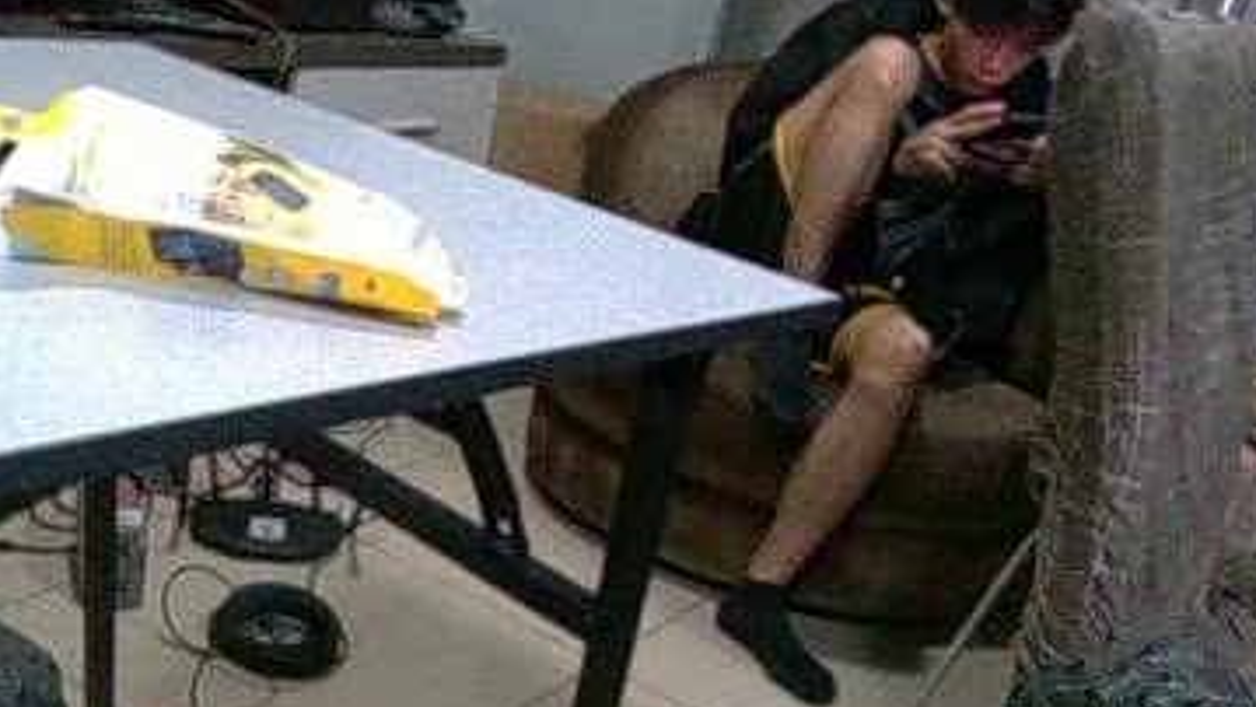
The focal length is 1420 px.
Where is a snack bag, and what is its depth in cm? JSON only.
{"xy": [127, 183], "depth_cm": 61.0}
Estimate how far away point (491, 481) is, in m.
0.901
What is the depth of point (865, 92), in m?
1.759
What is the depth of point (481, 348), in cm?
61.8
